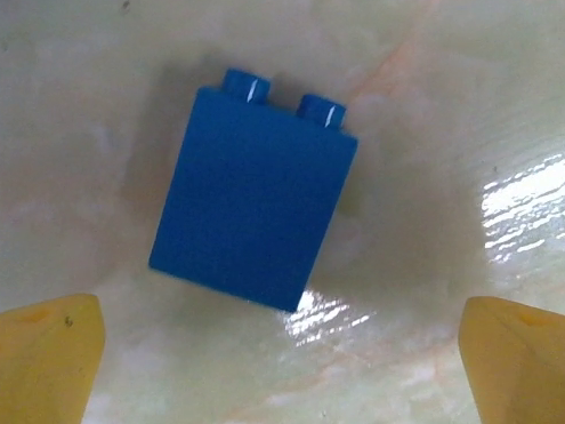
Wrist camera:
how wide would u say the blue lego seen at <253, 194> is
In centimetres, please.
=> 3.2 centimetres.
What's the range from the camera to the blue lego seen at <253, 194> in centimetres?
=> 8.7 centimetres.
